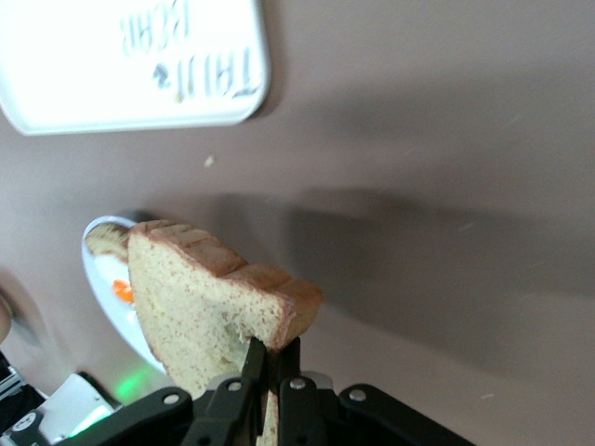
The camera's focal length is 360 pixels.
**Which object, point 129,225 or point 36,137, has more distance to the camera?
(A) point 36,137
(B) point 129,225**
A

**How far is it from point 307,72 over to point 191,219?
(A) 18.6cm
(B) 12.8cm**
A

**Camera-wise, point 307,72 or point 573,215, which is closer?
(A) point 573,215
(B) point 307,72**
A

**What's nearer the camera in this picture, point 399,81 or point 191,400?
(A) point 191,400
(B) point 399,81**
A

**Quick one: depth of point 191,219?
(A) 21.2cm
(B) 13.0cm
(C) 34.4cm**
C

